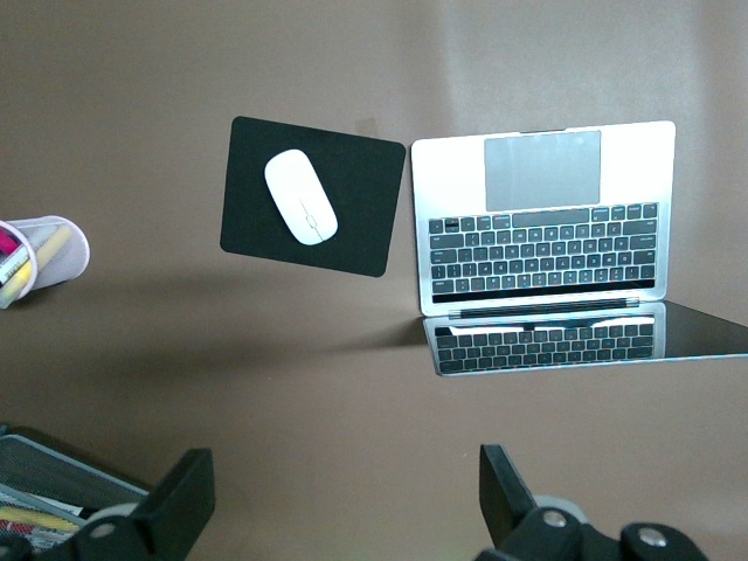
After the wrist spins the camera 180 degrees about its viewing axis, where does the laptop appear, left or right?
Left
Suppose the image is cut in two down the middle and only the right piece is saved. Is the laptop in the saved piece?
Yes
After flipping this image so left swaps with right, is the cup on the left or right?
Right
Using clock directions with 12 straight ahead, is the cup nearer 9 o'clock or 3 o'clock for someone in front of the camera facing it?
3 o'clock
